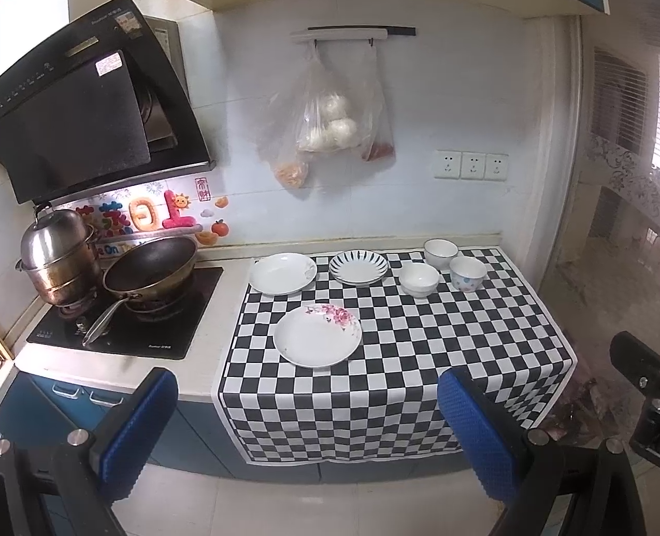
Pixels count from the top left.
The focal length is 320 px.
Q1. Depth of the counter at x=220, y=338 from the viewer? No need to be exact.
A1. 75 centimetres or so.

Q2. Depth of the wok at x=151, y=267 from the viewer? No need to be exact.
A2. 87 centimetres or so.

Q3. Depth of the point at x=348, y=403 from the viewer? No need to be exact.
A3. 61 centimetres or so.

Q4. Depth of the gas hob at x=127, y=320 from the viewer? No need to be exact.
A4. 79 centimetres or so.

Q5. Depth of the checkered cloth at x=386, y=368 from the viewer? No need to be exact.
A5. 65 centimetres or so.

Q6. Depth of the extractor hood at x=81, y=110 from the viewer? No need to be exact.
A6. 53 centimetres or so.

